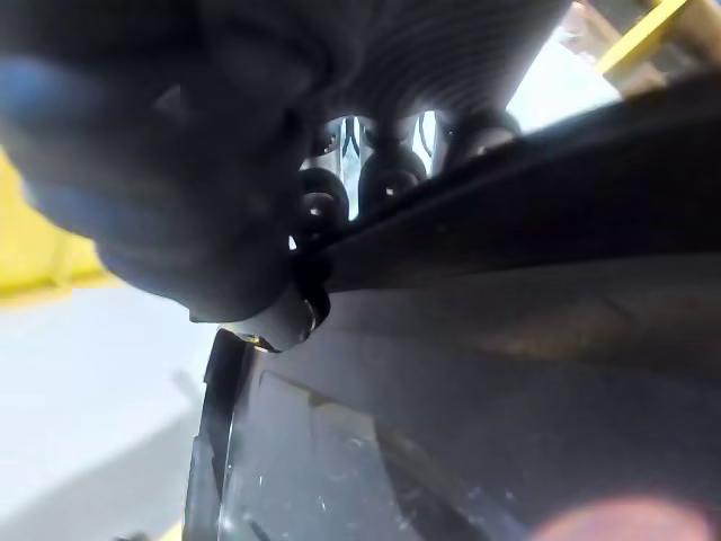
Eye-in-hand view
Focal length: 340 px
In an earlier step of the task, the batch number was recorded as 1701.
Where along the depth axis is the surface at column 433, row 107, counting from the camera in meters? ~0.081 m
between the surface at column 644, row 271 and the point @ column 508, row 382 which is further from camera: The point @ column 508, row 382
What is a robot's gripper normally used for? Grasping and holding objects
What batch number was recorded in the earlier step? 1701
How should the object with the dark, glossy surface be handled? Handle it gently and avoid dragging hard parts across its surface, as this could scratch it.
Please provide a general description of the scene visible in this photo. A dark, ribbed object fills the upper part of a close and partly blurred view, with several short cylindrical pieces beside it. Below it is a dark, smooth surface with a glossy, reflective appearance. Bright white and yellow areas are visible in the background.
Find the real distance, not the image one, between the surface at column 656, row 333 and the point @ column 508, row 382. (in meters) ~0.034 m
